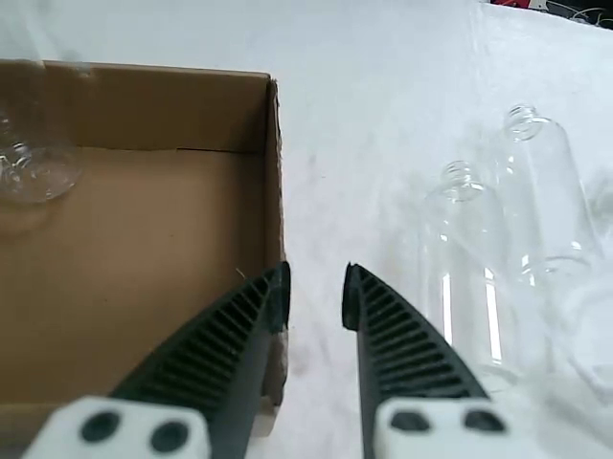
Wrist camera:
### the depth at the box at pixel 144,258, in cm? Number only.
21.8

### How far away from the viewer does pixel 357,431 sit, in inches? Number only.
7.2

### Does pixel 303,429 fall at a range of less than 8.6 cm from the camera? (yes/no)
No.

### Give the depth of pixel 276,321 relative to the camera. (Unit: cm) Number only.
12.8

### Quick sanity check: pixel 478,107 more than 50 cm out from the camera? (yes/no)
No.

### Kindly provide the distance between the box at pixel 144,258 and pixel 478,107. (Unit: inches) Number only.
10.5

